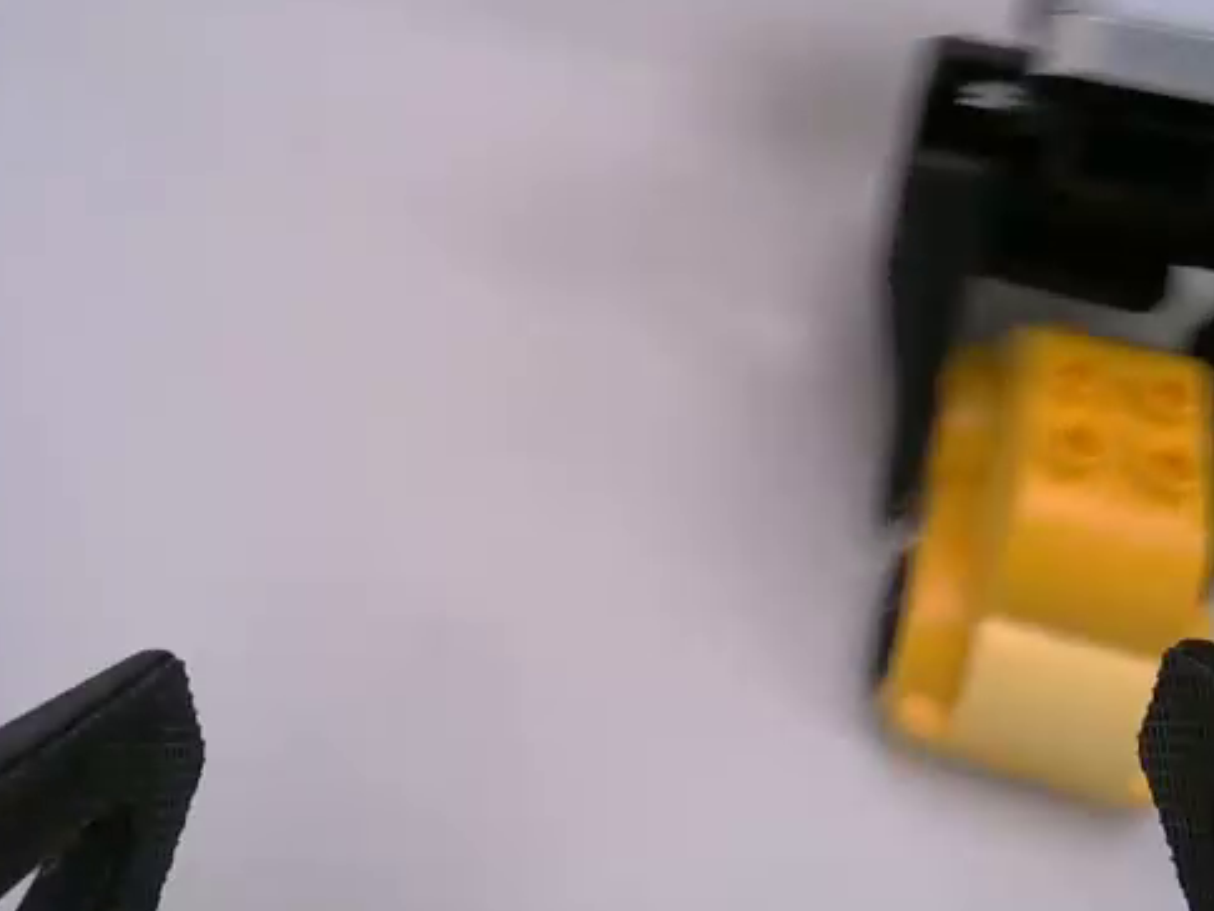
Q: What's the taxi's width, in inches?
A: 2.1 in
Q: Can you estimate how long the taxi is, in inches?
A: 3.5 in
